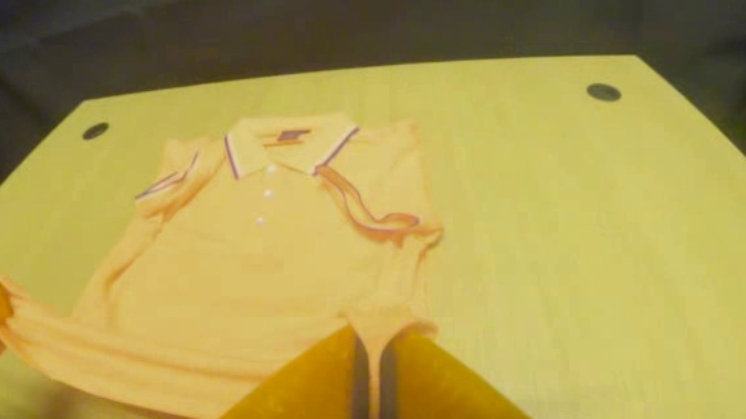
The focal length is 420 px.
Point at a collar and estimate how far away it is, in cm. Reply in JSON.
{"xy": [318, 132], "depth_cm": 53.9}
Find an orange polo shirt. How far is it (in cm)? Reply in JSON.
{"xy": [277, 241], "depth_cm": 39.0}
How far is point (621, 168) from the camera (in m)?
0.418
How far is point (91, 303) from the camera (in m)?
0.313
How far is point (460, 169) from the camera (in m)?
0.458
